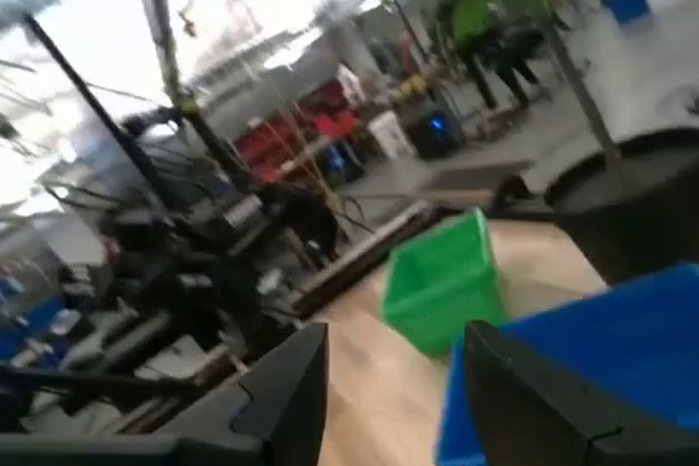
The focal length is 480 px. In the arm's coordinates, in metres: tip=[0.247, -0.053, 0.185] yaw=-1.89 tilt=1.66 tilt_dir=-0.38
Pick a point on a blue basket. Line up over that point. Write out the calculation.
Blue basket: at (652, 338)
Where the gripper would land: below the picture
Offset right in the picture ~ 0.107 m
Offset up in the picture ~ 0.172 m
Picture right, in the arm's axes = (cos(yaw), sin(yaw)) = (cos(-1.89), sin(-1.89)) = (-0.314, -0.949)
Picture up, in the arm's axes = (-sin(yaw), cos(yaw)) = (0.949, -0.314)
Move = offset right * picture right + offset up * picture up = 0.107 * (-0.314, -0.949) + 0.172 * (0.949, -0.314) = (0.130, -0.156) m
Goal = tip + move = (0.247, -0.053) + (0.130, -0.156) = (0.377, -0.209) m
Distance to move = sqrt(0.130**2 + (-0.156)**2) = 0.203 m
Lined up before moving (within 0.02 m)? 0.203 >= 0.02, so no
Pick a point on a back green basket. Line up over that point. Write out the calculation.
Back green basket: at (443, 294)
Where the gripper would land: below the picture
Offset right in the picture ~ 0.010 m
Offset up in the picture ~ 0.309 m
Picture right, in the arm's axes = (cos(yaw), sin(yaw)) = (cos(-1.89), sin(-1.89)) = (-0.314, -0.949)
Picture up, in the arm's axes = (-sin(yaw), cos(yaw)) = (0.949, -0.314)
Move = offset right * picture right + offset up * picture up = 0.010 * (-0.314, -0.949) + 0.309 * (0.949, -0.314) = (0.290, -0.107) m
Goal = tip + move = (0.247, -0.053) + (0.290, -0.107) = (0.537, -0.160) m
Distance to move = sqrt(0.290**2 + (-0.107)**2) = 0.309 m
Lined up before moving (within 0.02 m)? 0.309 >= 0.02, so no
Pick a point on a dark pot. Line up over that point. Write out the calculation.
Dark pot: at (639, 220)
Where the gripper would land: below the picture
Offset right in the picture ~ 0.152 m
Offset up in the picture ~ 0.223 m
Picture right, in the arm's axes = (cos(yaw), sin(yaw)) = (cos(-1.89), sin(-1.89)) = (-0.314, -0.949)
Picture up, in the arm's axes = (-sin(yaw), cos(yaw)) = (0.949, -0.314)
Move = offset right * picture right + offset up * picture up = 0.152 * (-0.314, -0.949) + 0.223 * (0.949, -0.314) = (0.164, -0.214) m
Goal = tip + move = (0.247, -0.053) + (0.164, -0.214) = (0.411, -0.267) m
Distance to move = sqrt(0.164**2 + (-0.214)**2) = 0.270 m
Lined up before moving (within 0.02 m)? 0.270 >= 0.02, so no
